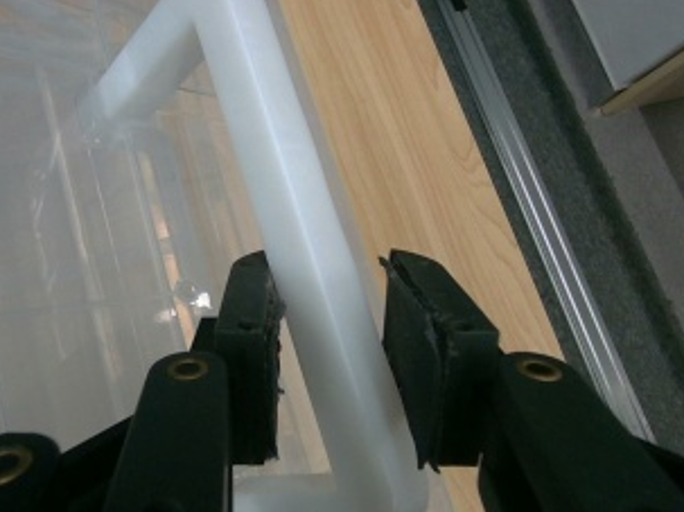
Measured from the camera, the point at (667, 328) is 1247 mm away.
Measured from the camera, the point at (430, 19) is 1278 mm away.
Between the point at (472, 366) and the point at (533, 138), the one lying at greater depth is the point at (533, 138).
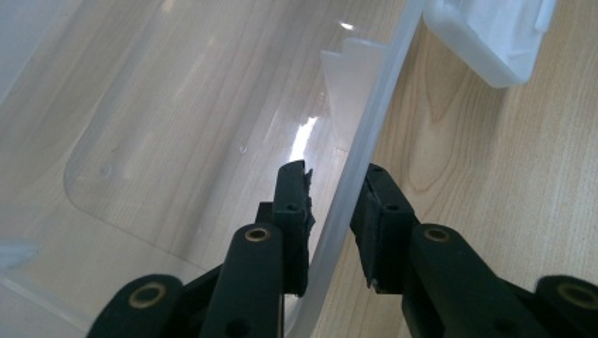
Measured from the camera, the point at (318, 168) is 178 mm away.
Measured from the camera, the point at (241, 40) is 205 mm away.
Between the point at (416, 173) and the point at (162, 47), the one lying at greater depth is the point at (162, 47).
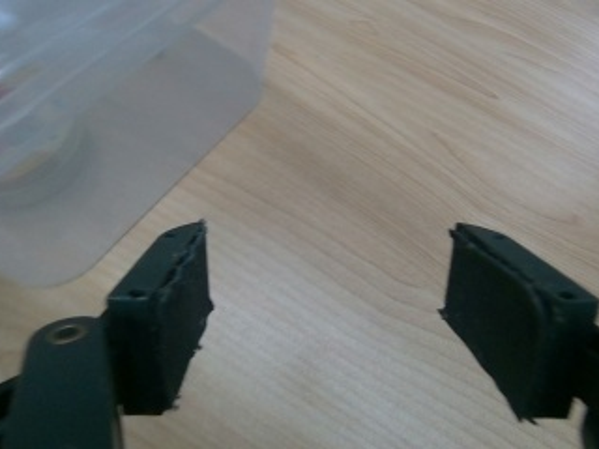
Measured from the camera, the point at (304, 100) is 246 mm away.
Measured from the camera, the point at (161, 116) is 224 mm away.
Between the point at (10, 320) and the point at (470, 307), the one lying at greater depth is the point at (10, 320).
